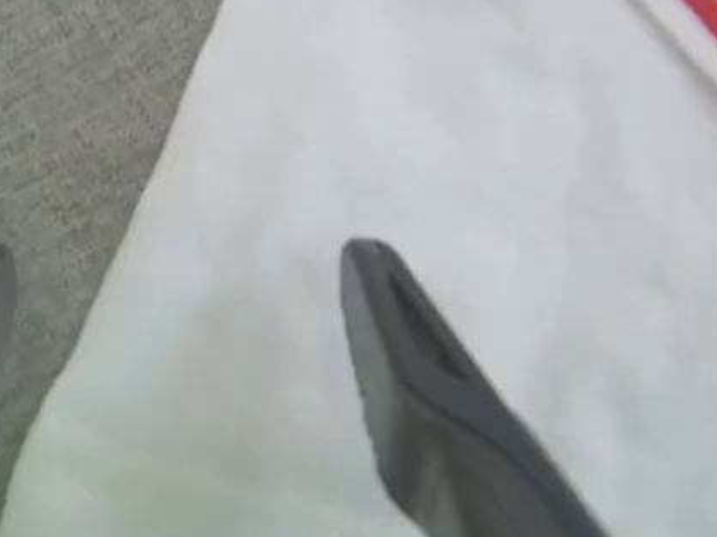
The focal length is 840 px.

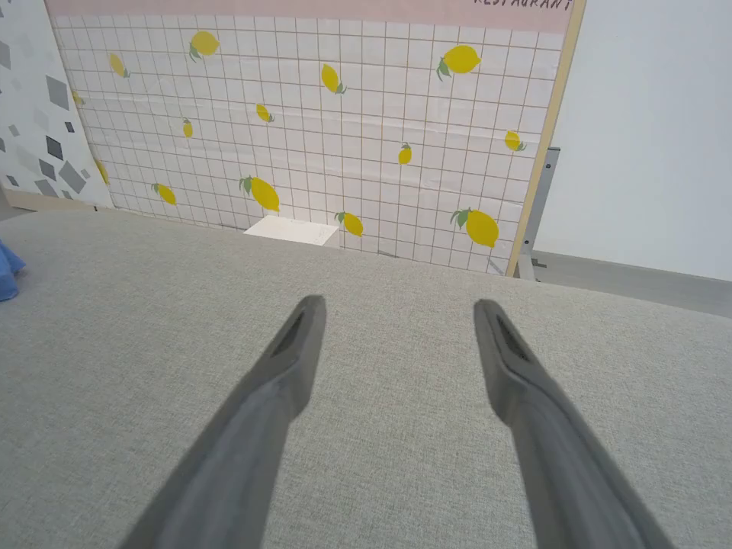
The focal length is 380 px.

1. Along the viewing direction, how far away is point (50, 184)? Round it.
roughly 1.28 m
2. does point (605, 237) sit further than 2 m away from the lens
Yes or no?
no
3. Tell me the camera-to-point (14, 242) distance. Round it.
roughly 0.48 m
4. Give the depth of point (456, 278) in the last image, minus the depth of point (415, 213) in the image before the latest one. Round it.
0.30 m
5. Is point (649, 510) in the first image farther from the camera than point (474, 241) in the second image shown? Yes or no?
no
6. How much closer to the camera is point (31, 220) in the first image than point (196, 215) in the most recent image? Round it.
1.03 m
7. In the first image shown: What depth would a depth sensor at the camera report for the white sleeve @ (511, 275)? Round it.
roughly 0.13 m
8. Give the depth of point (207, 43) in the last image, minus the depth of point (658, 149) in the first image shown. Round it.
0.73 m
